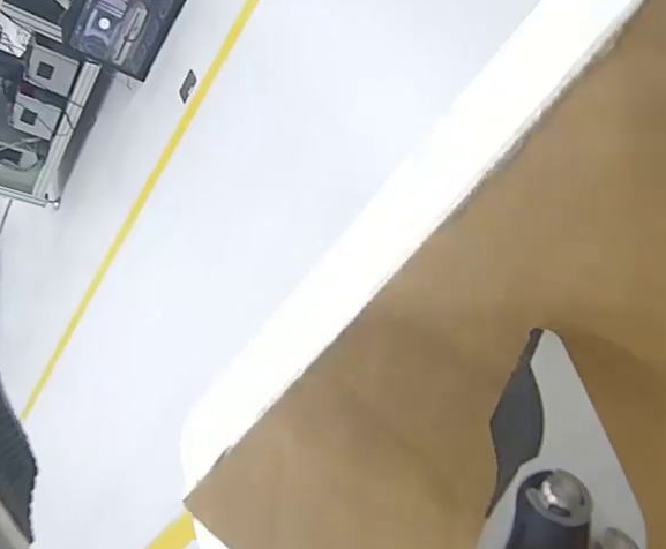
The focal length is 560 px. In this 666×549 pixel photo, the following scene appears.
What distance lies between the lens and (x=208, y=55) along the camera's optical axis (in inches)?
86.39

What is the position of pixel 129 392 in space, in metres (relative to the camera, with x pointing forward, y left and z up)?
(2.086, 0.801, -0.468)

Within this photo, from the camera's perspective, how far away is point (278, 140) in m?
1.723

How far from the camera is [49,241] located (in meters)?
3.304

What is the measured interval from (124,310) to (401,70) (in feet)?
4.996

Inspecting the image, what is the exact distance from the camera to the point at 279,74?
1790mm

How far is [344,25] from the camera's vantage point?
63.27 inches

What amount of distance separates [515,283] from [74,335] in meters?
2.886

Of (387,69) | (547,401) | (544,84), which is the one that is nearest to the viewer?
(547,401)

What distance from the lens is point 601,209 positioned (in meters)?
0.119

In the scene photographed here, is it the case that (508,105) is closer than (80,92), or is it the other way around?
(508,105)

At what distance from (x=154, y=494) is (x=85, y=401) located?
793 mm

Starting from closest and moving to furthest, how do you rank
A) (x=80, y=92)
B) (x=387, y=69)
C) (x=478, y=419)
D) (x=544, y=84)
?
(x=478, y=419), (x=544, y=84), (x=387, y=69), (x=80, y=92)

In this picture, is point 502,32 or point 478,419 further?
point 502,32

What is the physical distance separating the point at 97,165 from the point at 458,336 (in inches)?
122.71

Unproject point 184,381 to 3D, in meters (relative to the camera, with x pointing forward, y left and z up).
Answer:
(1.821, 0.503, -0.363)

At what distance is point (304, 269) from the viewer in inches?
59.21

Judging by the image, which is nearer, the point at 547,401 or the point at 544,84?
the point at 547,401

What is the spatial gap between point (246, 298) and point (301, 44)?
0.804 metres

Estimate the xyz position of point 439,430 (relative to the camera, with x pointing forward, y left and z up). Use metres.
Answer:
(0.144, -0.027, -0.040)

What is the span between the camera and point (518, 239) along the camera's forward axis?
12.4cm

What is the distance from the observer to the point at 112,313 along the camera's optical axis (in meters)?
2.352

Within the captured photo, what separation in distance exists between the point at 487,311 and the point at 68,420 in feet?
9.192
